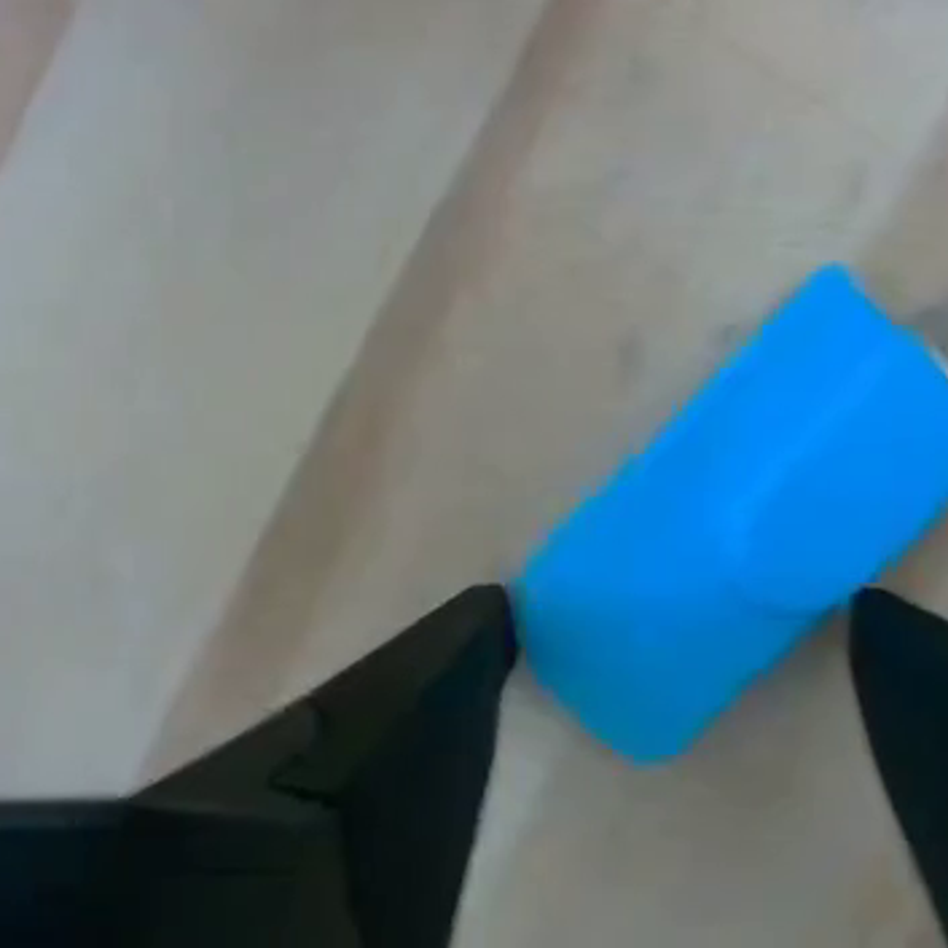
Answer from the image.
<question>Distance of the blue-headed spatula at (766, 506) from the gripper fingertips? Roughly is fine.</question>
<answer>2cm</answer>
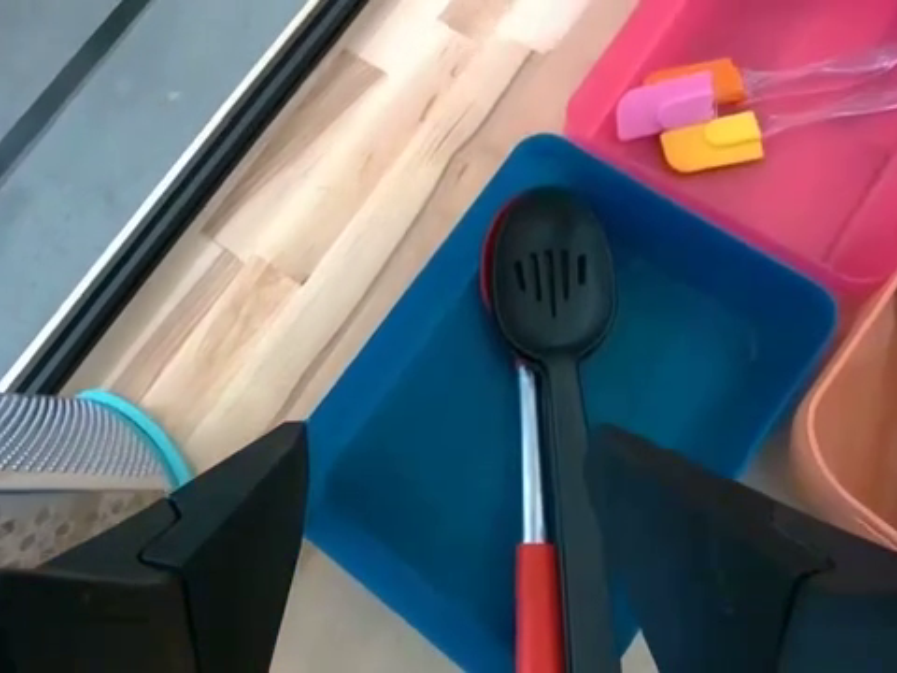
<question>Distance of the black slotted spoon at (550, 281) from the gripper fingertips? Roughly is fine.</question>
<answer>26cm</answer>
